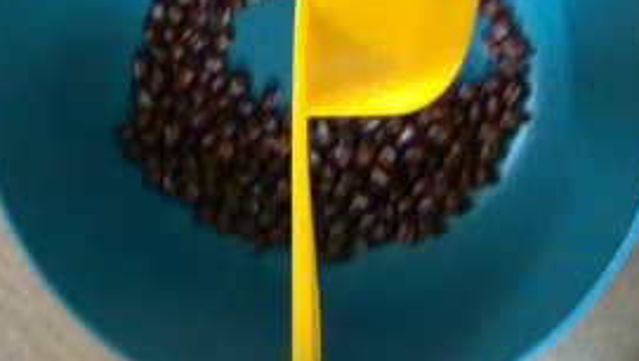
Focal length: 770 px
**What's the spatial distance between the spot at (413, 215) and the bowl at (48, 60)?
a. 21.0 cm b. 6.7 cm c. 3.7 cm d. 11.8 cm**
d. 11.8 cm

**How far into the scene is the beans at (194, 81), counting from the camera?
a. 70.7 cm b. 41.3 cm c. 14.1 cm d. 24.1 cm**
d. 24.1 cm

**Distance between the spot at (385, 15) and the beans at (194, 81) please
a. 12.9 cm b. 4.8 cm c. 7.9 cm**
a. 12.9 cm

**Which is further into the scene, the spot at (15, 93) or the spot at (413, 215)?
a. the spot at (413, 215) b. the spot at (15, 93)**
a. the spot at (413, 215)

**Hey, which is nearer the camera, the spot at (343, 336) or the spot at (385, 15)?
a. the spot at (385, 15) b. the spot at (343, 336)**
a. the spot at (385, 15)

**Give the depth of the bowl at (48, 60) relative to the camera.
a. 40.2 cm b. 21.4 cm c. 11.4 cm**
b. 21.4 cm

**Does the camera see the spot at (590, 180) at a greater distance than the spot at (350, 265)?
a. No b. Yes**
a. No

